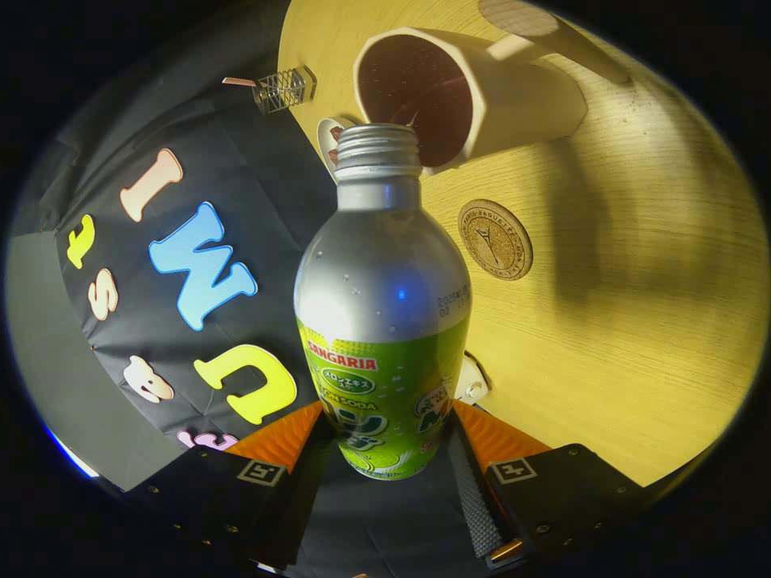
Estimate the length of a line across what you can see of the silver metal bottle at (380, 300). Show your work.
True span ≈ 5.9 cm
Opposite edges: (295, 285), (469, 316)
Span in the image = √((469 − 295)² + (316 − 285)²) = 177 px
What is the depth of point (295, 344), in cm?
71.8
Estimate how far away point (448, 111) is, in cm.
10.4
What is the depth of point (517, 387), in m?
0.402
